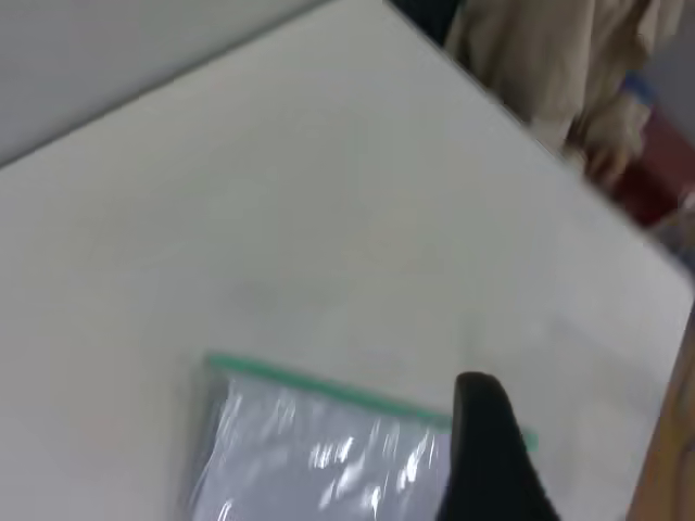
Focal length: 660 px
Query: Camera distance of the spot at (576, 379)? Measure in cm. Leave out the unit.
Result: 70.4
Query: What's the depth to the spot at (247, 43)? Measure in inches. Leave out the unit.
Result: 27.8
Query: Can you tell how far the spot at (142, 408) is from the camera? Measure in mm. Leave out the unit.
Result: 473
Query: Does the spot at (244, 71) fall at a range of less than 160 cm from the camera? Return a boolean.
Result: True
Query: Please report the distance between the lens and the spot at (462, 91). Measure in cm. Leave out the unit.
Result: 86.5
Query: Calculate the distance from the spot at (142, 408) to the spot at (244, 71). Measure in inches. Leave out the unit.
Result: 14.6
